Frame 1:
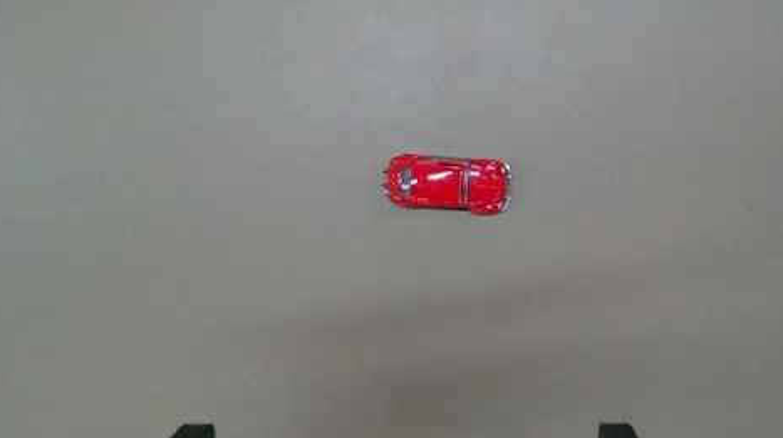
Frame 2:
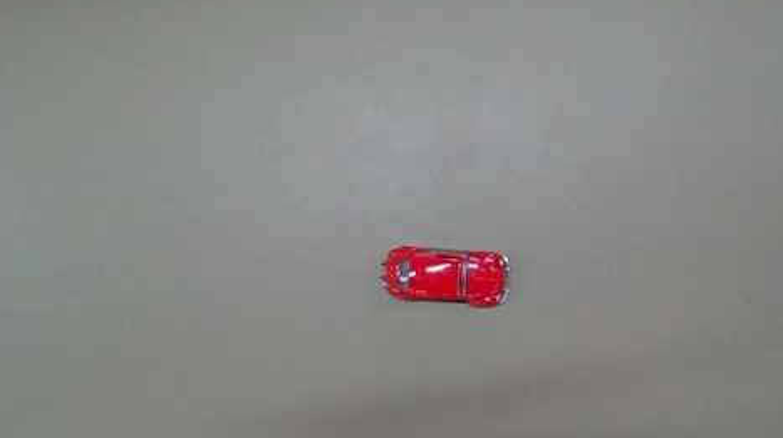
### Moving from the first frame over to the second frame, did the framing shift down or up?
up

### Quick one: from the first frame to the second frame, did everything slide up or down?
down

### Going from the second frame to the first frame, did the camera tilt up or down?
down

